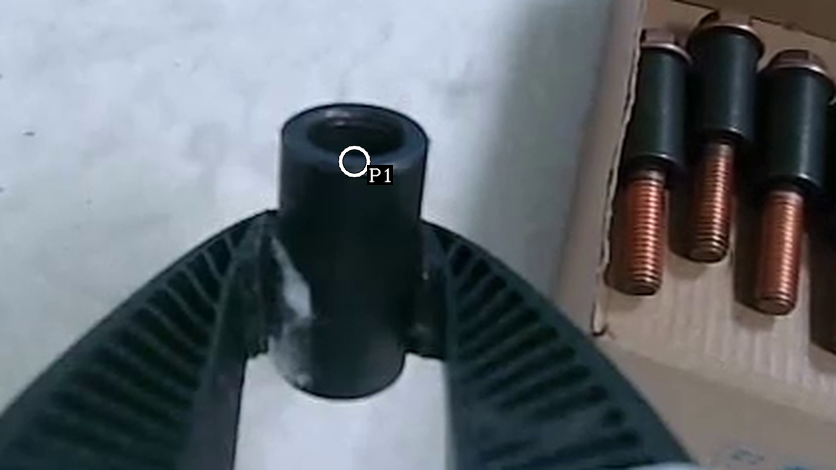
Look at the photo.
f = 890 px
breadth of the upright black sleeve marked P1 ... 2 cm.
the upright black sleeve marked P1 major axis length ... 4 cm.
